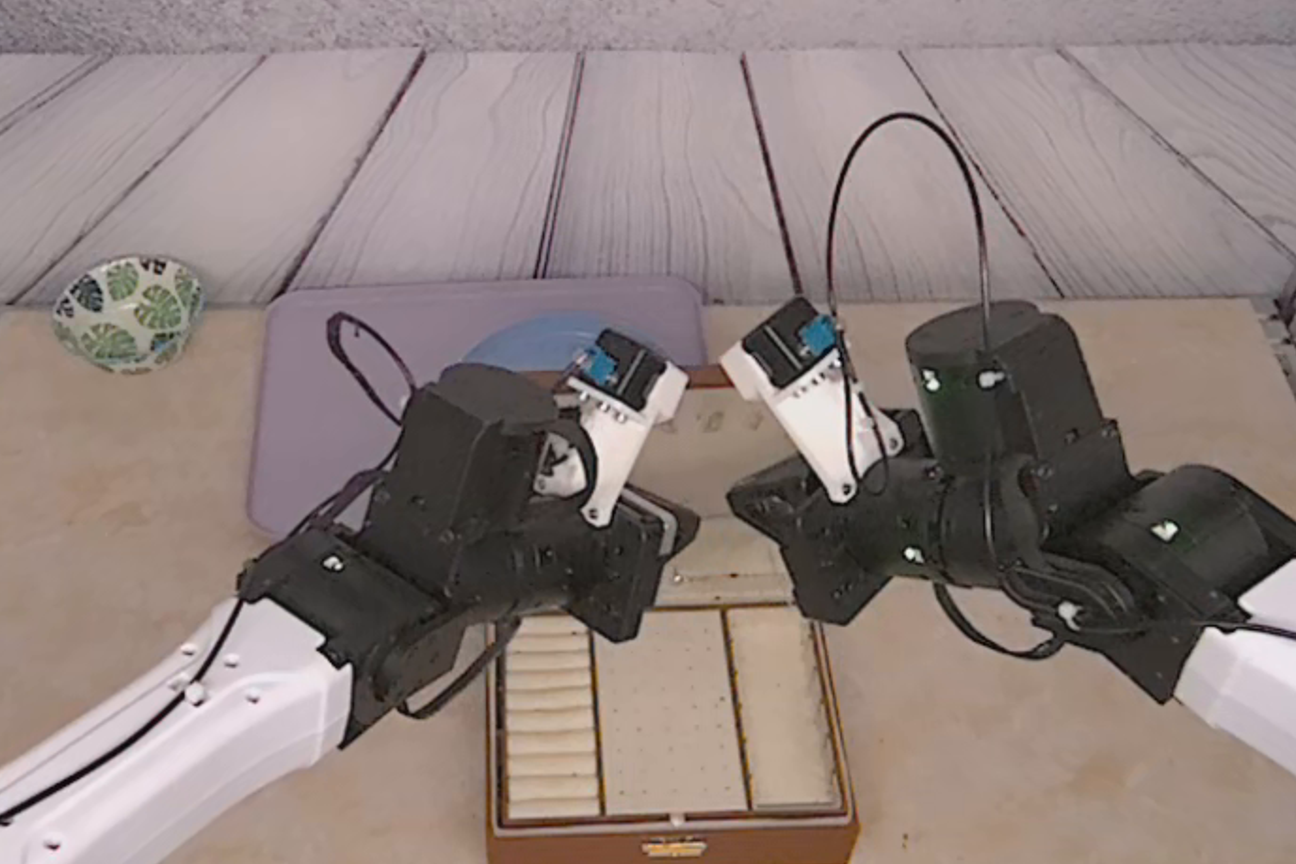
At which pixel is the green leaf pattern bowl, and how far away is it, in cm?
(127, 311), 121.8 cm
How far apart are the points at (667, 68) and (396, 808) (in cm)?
57.8
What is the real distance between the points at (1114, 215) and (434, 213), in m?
0.572
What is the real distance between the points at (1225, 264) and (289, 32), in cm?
81.8
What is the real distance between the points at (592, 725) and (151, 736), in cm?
44.1
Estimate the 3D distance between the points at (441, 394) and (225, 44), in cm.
56.2
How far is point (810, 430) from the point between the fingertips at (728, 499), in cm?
10.7
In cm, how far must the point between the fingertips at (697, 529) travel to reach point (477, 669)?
15.4
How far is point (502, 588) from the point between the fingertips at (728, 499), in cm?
15.6
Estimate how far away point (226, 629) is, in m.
0.550
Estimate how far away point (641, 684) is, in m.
0.931
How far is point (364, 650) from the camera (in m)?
0.569
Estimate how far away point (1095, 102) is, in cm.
111.3
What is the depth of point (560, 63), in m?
1.083
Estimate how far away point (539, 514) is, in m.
0.667
